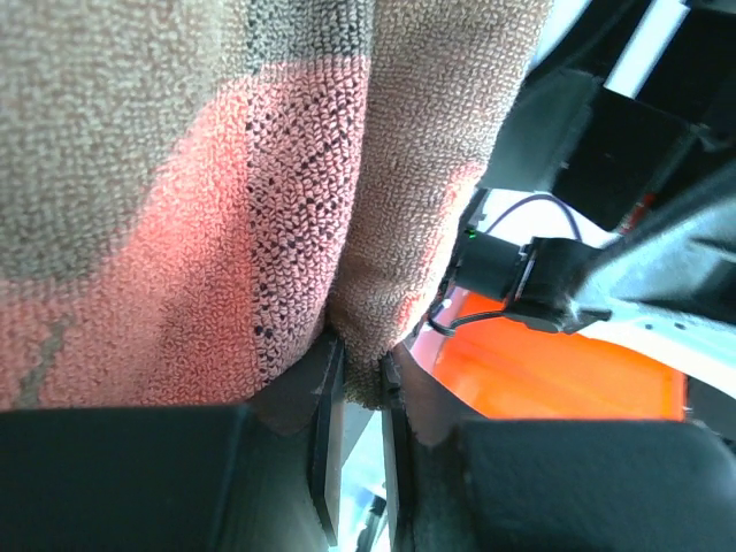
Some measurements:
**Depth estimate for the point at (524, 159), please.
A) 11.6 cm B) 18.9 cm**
B) 18.9 cm

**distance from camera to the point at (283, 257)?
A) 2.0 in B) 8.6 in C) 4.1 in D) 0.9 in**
C) 4.1 in

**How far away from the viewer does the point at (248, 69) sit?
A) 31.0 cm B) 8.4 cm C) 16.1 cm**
B) 8.4 cm

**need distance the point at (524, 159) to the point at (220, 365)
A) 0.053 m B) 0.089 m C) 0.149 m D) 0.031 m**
C) 0.149 m

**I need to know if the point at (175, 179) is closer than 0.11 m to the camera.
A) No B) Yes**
B) Yes

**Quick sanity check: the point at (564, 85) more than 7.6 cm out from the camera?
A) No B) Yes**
B) Yes

